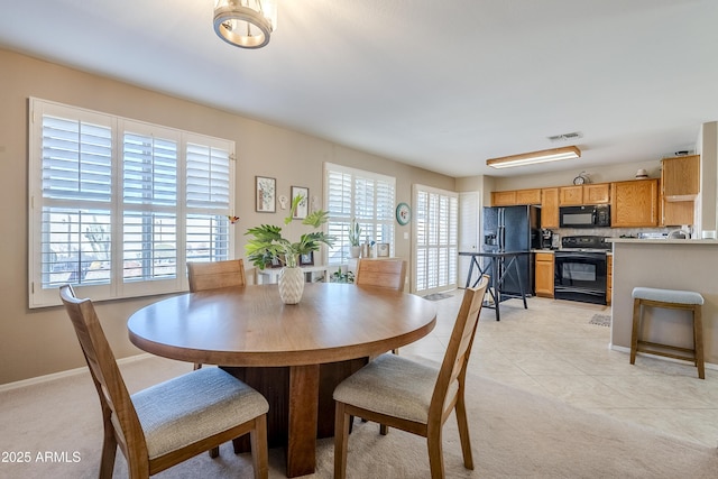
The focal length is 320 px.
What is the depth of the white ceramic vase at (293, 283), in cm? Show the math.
Endpoints: (291, 266), (291, 304)
Physical span ≈ 19.9 cm
Apparent span = 304 − 266 = 38 px
Depth = focal length × physical span ÷ apparent span = 320 × 19.9 ÷ 38 = 167.6 cm
